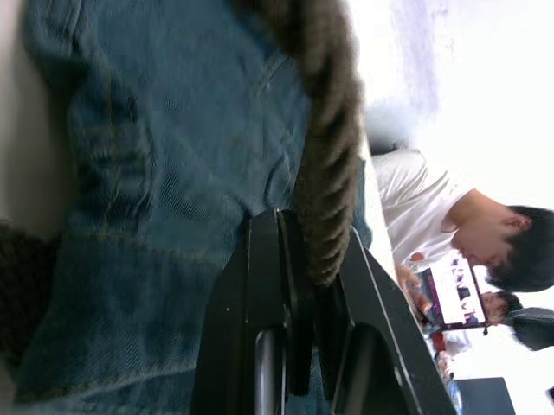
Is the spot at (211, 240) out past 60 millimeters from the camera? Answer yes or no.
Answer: Yes.
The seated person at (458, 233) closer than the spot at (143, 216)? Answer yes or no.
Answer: No.
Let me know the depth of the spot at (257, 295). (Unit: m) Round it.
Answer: Approx. 0.06 meters.
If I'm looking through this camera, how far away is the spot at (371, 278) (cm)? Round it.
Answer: Approx. 7 centimeters.
